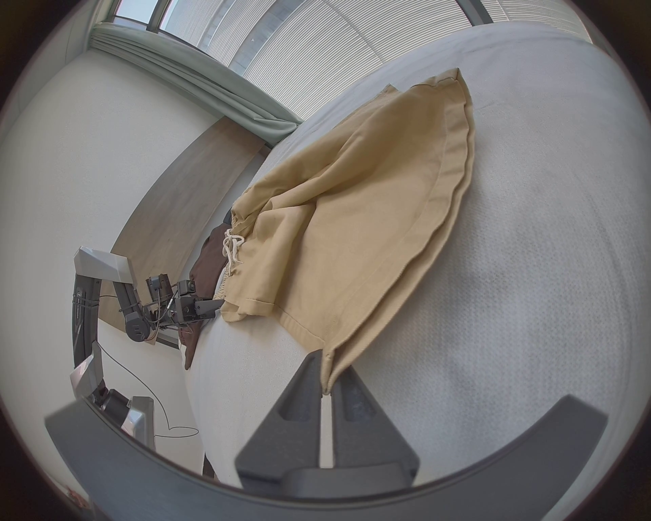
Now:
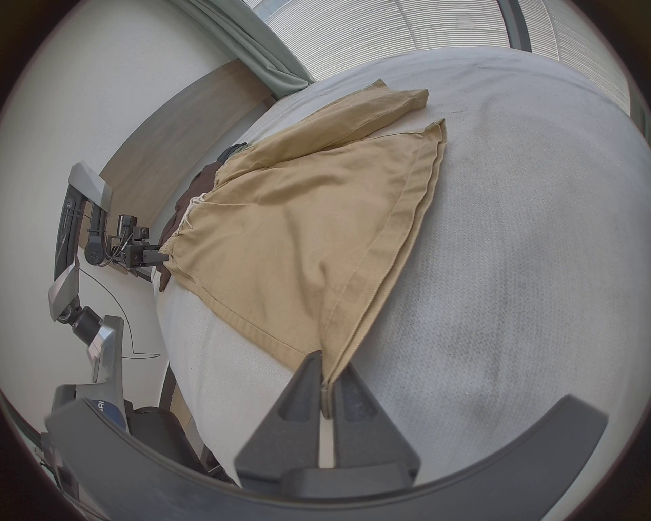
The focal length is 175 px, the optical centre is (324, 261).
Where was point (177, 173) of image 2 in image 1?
[189, 238]
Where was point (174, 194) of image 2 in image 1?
[190, 259]
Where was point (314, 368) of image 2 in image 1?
on the gripper
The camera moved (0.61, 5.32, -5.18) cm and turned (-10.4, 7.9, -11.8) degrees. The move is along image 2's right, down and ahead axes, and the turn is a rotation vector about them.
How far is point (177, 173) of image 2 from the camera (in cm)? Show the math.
Same point in image 1: (189, 238)
Lens distortion: too large to triangulate
Depth ≈ 68.4 cm
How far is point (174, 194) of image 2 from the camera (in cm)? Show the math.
Same point in image 1: (190, 259)
Lens distortion: too large to triangulate
Depth ≈ 70.1 cm
